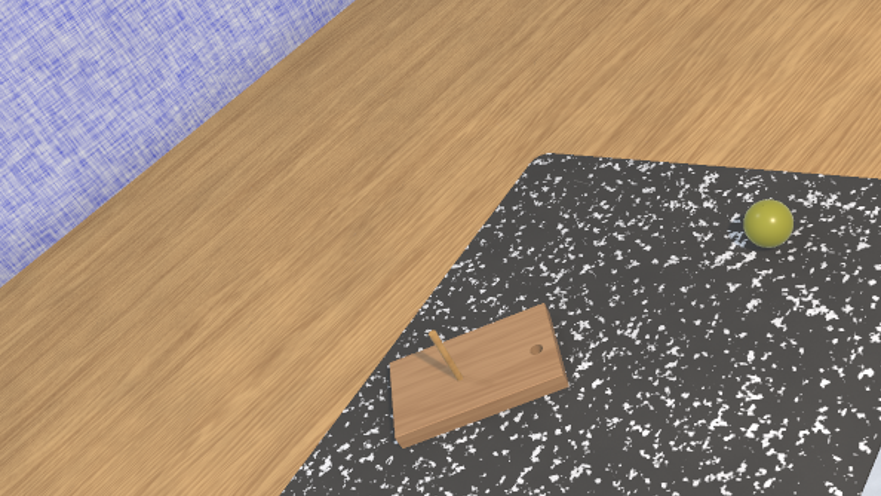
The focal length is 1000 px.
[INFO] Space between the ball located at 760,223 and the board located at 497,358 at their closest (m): 0.121 metres
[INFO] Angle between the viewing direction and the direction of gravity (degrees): 54°
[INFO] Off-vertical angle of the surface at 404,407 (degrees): 90°
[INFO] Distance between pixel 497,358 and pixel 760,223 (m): 0.164 metres
